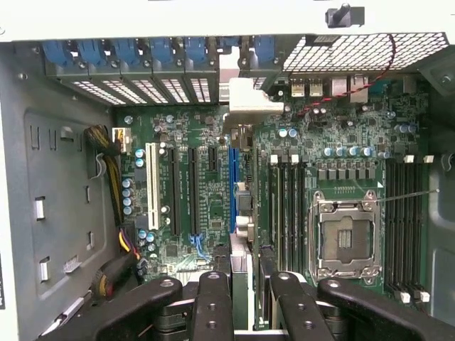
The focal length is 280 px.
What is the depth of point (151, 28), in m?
0.131
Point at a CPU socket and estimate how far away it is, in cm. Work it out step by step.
Position in the image: (344, 239)
Opposite edges: (308, 238), (379, 237)
Size in pixels = √((379 - 308)² + (238 - 237)²) = 71 px
True size ≈ 7.6 cm
Distance from the camera = focal length × true size / size in pixels = 280 × 7.6 / 71 = 30.0 cm
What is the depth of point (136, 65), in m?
0.171
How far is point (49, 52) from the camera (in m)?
0.158
